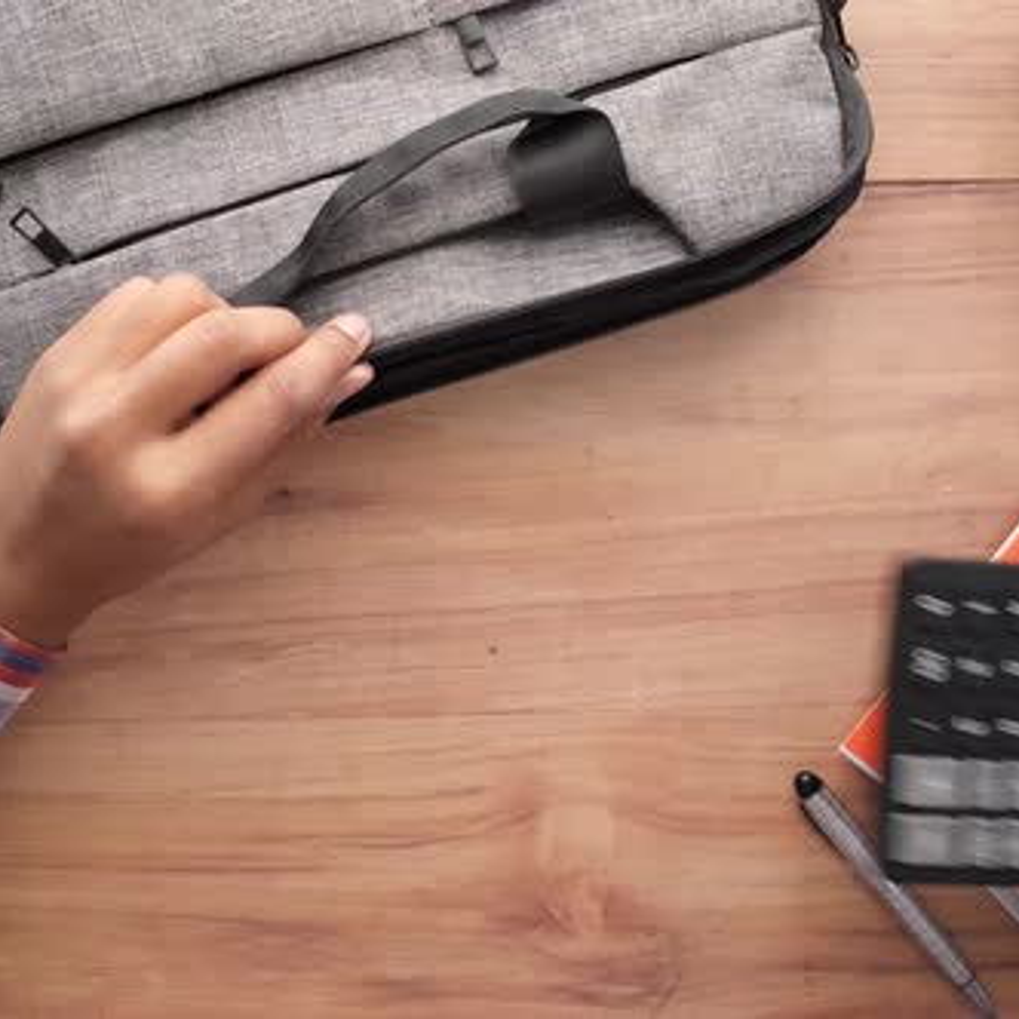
The camera sees the laptop bag handle at 538,173 at a depth of 765 millimeters.
